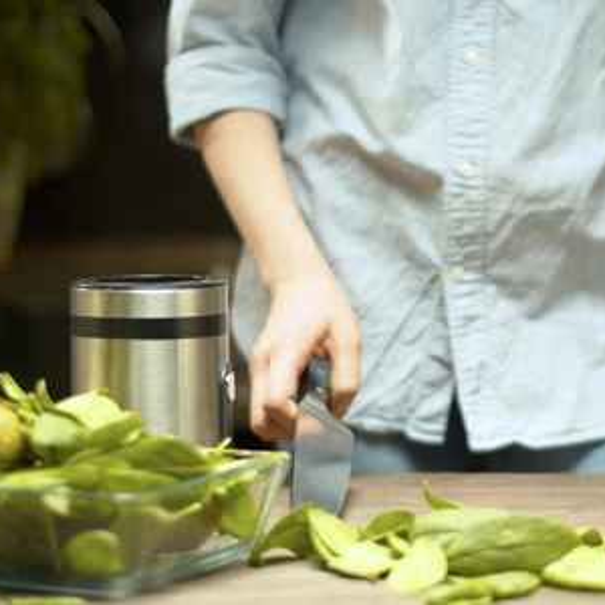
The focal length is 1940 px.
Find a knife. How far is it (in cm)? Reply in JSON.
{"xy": [319, 444], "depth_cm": 145.0}
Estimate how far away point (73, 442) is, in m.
1.209
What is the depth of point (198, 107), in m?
1.700
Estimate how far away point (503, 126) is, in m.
1.753
